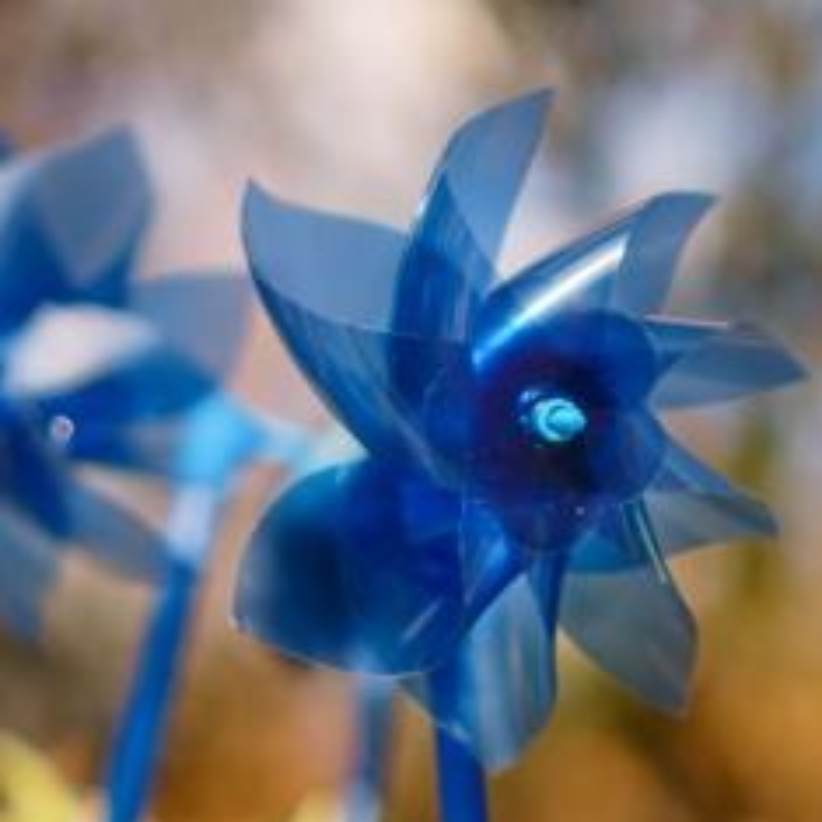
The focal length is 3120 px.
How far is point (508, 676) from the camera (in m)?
0.630
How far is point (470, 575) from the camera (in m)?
0.622
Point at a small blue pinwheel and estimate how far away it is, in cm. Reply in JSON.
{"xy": [491, 445], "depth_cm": 62.2}
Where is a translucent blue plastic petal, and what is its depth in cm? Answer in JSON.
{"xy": [341, 316], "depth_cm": 61.1}
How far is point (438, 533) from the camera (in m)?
0.628
